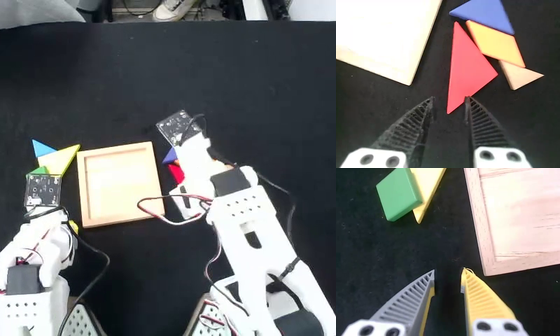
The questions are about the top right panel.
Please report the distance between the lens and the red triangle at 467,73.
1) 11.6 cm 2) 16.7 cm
2
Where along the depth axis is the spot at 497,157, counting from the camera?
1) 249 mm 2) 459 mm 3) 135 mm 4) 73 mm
4
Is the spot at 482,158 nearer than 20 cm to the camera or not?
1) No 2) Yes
2
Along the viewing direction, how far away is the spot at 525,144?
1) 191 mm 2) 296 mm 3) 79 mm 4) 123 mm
1
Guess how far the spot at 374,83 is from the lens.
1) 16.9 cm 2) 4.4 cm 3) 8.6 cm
1
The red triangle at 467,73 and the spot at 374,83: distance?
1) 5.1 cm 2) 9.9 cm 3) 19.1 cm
2
